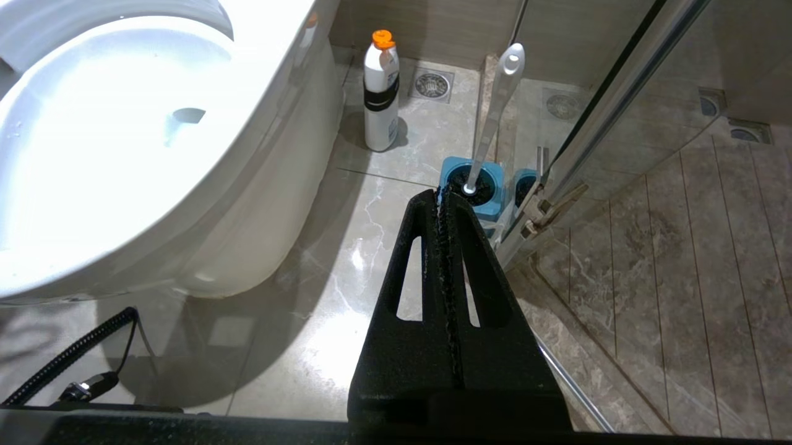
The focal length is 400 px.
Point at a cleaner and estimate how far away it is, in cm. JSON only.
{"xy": [380, 65], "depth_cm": 65.2}
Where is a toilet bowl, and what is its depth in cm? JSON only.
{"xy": [171, 104], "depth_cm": 59.8}
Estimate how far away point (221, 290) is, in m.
0.68
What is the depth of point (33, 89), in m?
0.48
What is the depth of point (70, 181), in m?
0.48
